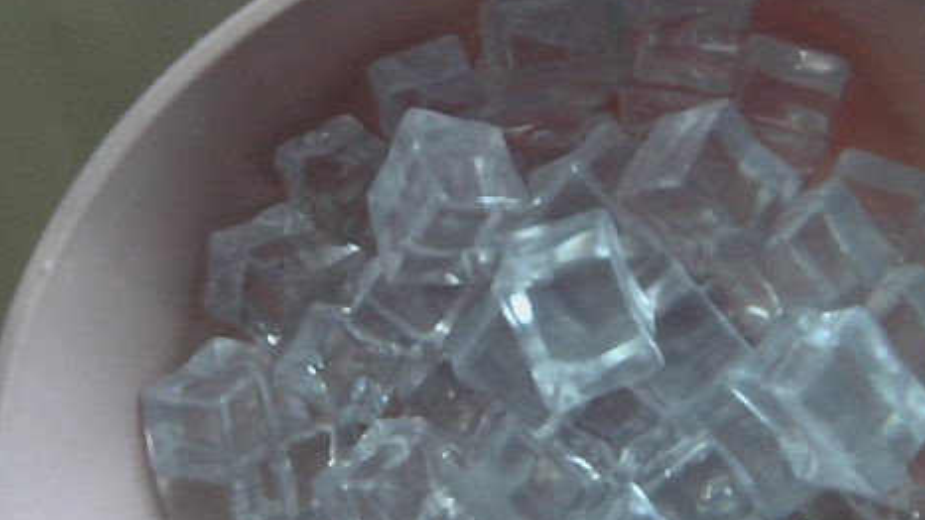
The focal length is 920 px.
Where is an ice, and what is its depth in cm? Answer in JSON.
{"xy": [445, 189], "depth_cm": 15.8}
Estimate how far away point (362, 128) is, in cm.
19.1
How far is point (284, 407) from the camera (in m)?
0.183
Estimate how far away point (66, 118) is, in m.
0.234
